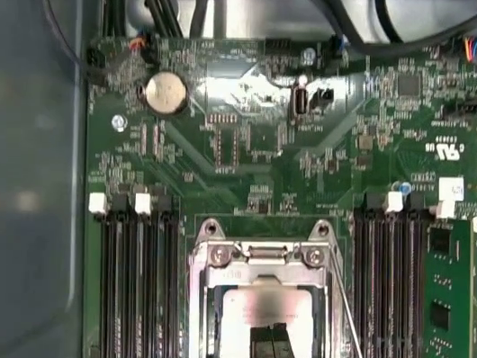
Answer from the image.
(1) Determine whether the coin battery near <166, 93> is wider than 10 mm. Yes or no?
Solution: Yes.
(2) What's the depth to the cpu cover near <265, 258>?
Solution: 171 mm.
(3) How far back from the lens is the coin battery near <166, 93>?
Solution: 172 mm.
